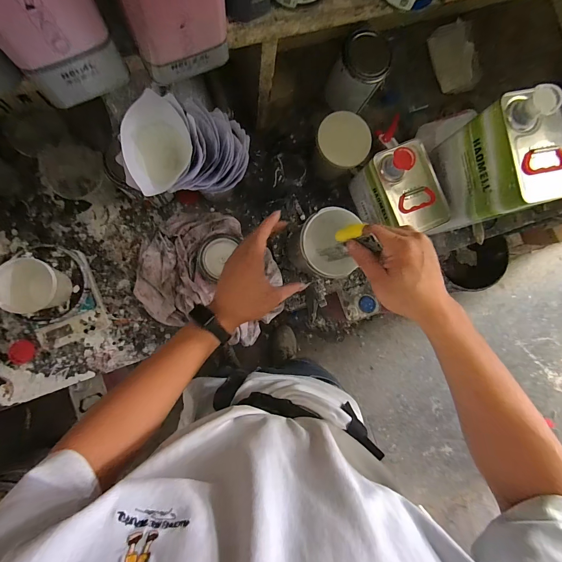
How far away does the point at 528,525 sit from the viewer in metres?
0.278

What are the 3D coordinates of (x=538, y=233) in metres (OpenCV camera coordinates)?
(1.135, -0.209, 1.347)

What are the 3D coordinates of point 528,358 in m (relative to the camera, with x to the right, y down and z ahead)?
(1.270, 0.396, 1.566)

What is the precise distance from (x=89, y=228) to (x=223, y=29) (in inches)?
19.01

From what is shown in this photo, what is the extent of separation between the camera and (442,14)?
2.287 ft

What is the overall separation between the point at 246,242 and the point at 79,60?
274mm

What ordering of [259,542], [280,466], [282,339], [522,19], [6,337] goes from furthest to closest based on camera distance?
[282,339] > [522,19] > [6,337] > [280,466] > [259,542]

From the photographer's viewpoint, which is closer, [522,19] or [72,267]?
[72,267]

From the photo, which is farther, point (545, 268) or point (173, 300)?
point (545, 268)

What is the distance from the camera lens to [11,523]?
0.794ft

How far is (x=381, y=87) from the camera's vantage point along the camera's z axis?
727 millimetres

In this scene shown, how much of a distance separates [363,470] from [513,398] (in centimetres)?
18.4

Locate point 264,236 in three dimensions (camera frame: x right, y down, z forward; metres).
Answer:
(-0.022, -0.060, 0.414)

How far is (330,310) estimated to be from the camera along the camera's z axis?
1.416 m

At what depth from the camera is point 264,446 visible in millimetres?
307

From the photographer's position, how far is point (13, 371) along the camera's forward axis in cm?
59.6

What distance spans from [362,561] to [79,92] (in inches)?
21.02

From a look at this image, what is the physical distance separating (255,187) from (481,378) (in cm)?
57.5

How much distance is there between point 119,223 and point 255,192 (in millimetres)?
308

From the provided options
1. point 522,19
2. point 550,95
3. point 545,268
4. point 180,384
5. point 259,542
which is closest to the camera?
point 259,542

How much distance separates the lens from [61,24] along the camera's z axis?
0.975 ft

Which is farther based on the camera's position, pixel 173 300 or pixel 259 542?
pixel 173 300

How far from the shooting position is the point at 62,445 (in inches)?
12.38
